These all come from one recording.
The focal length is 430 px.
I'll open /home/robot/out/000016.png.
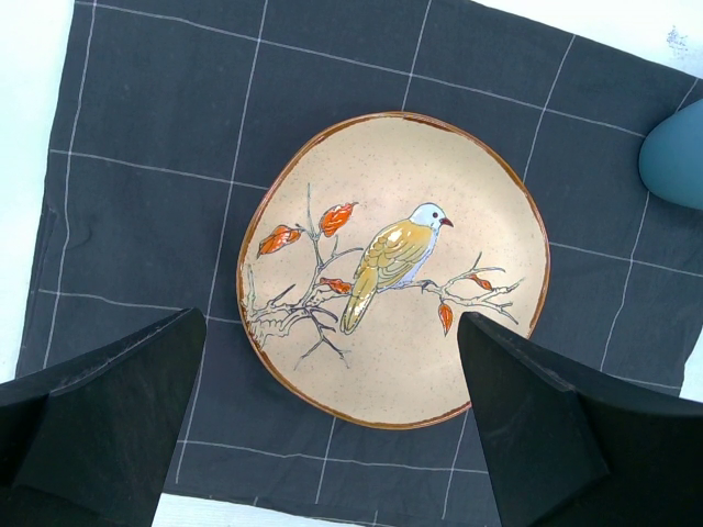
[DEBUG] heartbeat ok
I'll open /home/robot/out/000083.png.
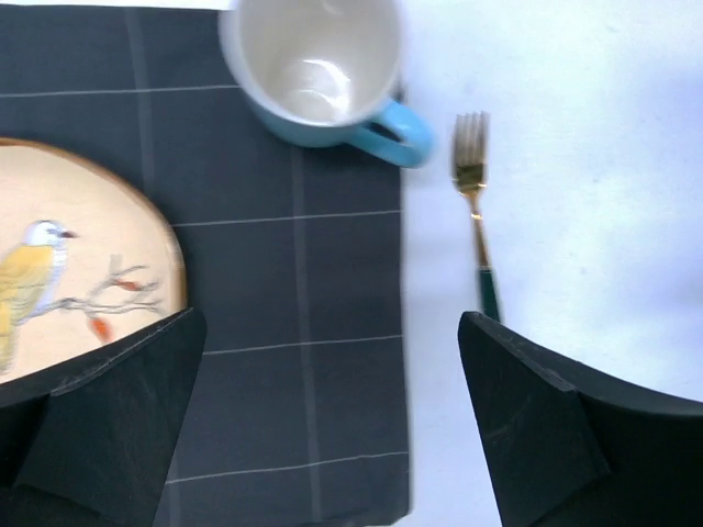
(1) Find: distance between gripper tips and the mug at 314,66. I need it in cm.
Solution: Approx. 20.8 centimeters.
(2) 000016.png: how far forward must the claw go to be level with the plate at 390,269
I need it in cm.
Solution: Approx. 10.0 centimeters.
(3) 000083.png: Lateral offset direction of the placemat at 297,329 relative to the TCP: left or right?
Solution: Left.
